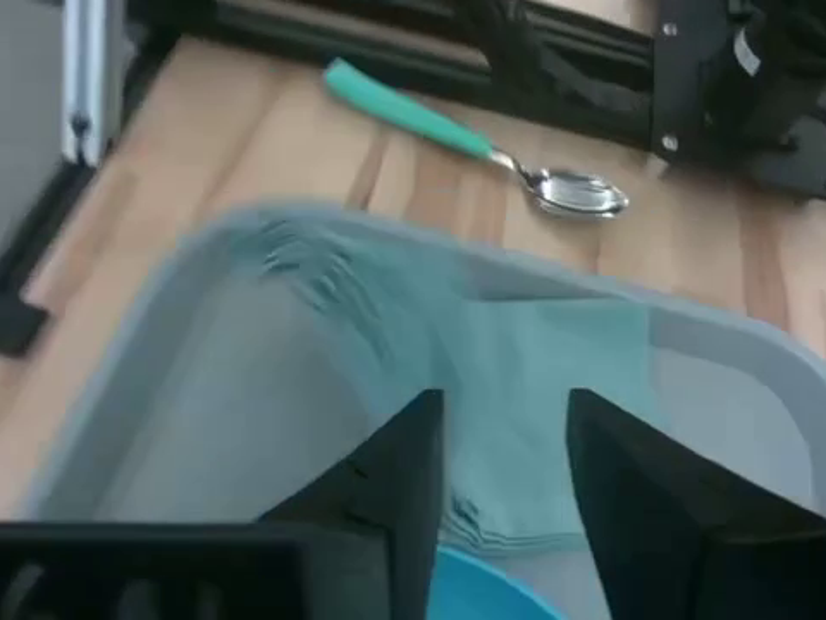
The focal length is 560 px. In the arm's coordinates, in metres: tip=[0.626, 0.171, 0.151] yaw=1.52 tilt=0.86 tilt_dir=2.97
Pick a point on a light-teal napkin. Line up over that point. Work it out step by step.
Light-teal napkin: pixel (522, 396)
Spot straight below the gripper: (425, 520)
Gap right in the picture ≈ 0.044 m
Gap up in the picture ≈ 0.057 m
Picture right, in the arm's axes = (cos(yaw), sin(yaw)) = (cos(1.52), sin(1.52)) = (0.051, 0.999)
Picture up, in the arm's axes = (-sin(yaw), cos(yaw)) = (-0.999, 0.051)
Move = gap right × picture right + gap up × picture up = 0.044 × (0.051, 0.999) + 0.057 × (-0.999, 0.051) = (-0.055, 0.047) m
New position = tip + move = (0.626, 0.171) + (-0.055, 0.047) = (0.571, 0.218) m
Length of the move = √((-0.055)² + 0.047²) = 0.072 m
Lined up before moving (within 0.02 m)? 0.072 ≥ 0.02, so no
